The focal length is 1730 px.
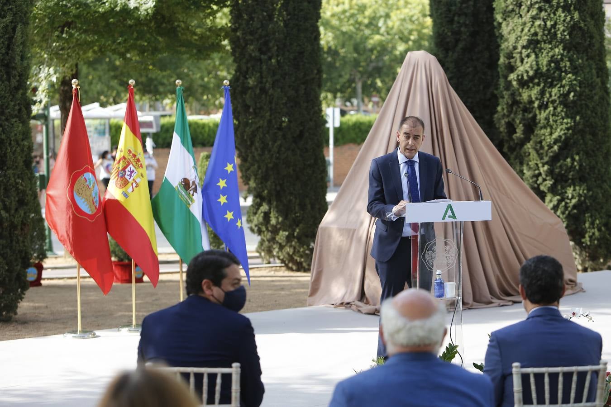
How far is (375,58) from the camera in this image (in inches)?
2908

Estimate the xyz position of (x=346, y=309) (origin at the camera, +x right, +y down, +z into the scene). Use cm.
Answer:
(42, 109, 1773)

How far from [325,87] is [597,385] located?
65.6 m

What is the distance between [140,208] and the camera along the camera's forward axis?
51.5 ft

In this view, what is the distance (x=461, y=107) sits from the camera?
1841 cm

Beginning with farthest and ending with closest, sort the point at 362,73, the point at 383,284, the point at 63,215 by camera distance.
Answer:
1. the point at 362,73
2. the point at 63,215
3. the point at 383,284

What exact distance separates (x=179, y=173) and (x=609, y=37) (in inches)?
1216

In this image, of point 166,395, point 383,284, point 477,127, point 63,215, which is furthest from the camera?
point 477,127

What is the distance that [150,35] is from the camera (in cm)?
2508

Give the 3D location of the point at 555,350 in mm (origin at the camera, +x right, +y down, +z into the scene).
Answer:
(968, 569, 6684)

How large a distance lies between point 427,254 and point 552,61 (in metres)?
9.90

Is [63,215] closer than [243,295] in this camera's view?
No

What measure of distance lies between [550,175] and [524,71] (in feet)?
4.59

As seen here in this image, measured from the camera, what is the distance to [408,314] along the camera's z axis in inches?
207

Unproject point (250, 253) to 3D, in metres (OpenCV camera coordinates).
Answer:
(-0.94, 0.84, 29.25)

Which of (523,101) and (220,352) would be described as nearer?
(220,352)

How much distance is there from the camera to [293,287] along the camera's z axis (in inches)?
873

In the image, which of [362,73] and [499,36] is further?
[362,73]

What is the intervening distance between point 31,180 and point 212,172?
2.11m

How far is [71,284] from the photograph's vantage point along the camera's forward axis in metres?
23.5

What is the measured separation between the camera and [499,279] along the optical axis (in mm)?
18203

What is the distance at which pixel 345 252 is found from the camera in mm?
18328

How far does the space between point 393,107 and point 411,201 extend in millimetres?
6340
